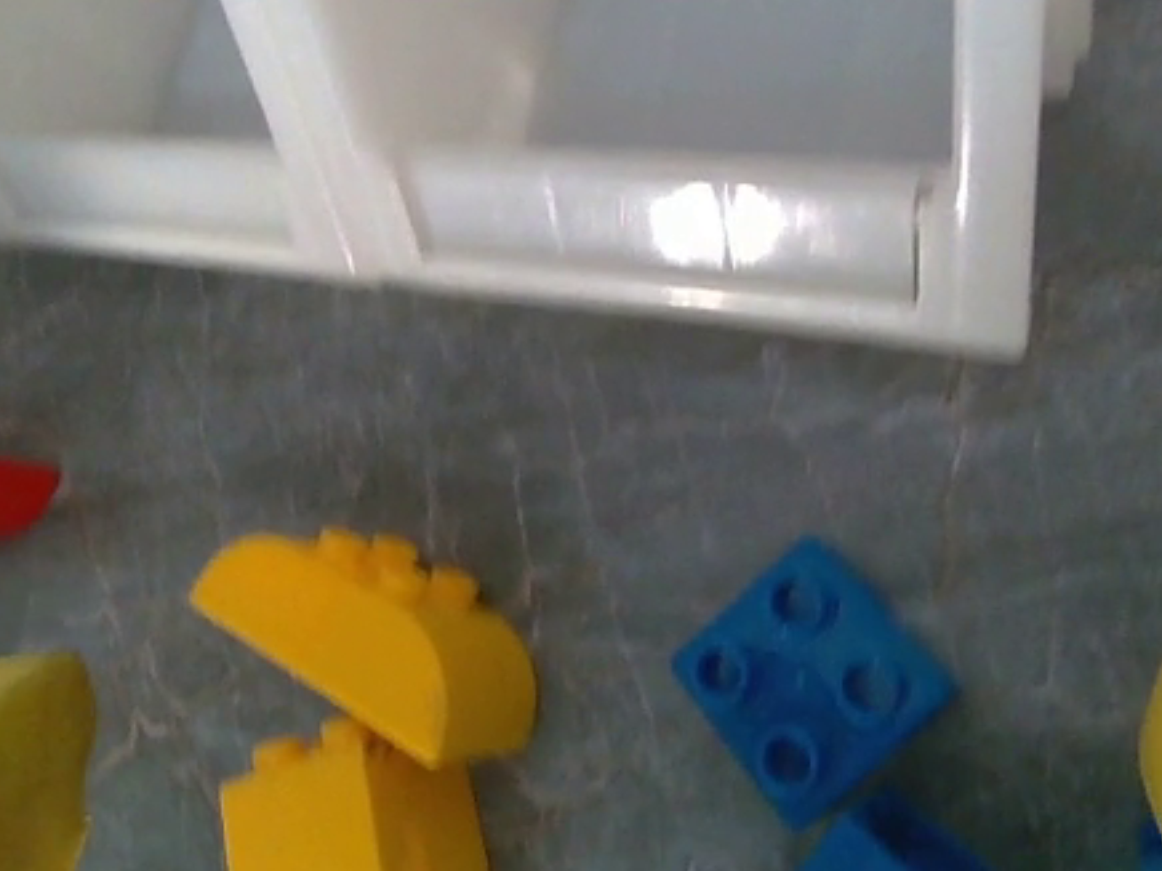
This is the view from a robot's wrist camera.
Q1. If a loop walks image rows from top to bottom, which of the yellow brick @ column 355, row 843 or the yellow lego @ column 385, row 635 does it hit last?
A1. The yellow brick

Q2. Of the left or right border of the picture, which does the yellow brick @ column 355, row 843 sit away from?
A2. Right

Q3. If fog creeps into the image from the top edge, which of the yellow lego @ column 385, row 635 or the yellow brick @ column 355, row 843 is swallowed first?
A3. The yellow lego

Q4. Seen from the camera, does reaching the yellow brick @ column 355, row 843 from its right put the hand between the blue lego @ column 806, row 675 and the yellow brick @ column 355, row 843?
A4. Yes

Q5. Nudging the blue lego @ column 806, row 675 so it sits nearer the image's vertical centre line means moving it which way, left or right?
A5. Left

